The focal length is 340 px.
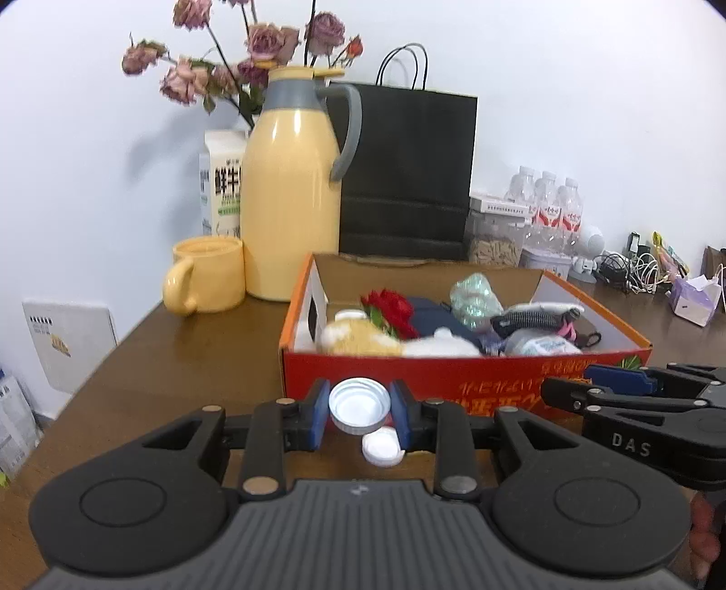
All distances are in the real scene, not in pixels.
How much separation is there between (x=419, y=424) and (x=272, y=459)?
0.05m

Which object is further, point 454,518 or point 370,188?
point 370,188

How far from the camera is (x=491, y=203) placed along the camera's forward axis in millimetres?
504

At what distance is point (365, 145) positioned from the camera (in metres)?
0.51

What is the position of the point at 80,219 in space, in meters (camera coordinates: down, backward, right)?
(-0.208, -0.607, -0.698)

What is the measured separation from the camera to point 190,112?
21.66 inches

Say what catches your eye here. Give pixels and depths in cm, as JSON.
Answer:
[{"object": "red cardboard box", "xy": [409, 370], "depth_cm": 20.8}, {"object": "black paper bag", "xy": [406, 172], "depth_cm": 52.9}, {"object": "white bottle cap", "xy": [360, 405], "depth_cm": 14.1}, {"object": "yellow mug", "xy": [204, 274], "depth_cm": 37.5}, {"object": "red flower", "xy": [391, 307], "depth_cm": 28.5}, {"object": "yellow thermos", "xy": [293, 199], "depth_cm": 39.3}]

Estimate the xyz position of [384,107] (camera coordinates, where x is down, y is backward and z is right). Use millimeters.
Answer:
(-323, -491, 39)

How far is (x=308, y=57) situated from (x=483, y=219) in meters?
0.39

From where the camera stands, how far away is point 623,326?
27.1 cm

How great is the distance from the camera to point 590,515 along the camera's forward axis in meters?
0.04

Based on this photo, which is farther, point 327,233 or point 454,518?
point 327,233

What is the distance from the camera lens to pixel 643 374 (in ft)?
0.51

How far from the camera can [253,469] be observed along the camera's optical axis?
0.06 meters

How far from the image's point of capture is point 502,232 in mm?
551

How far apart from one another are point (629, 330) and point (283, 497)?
0.35 meters

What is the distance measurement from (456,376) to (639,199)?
35.31 inches
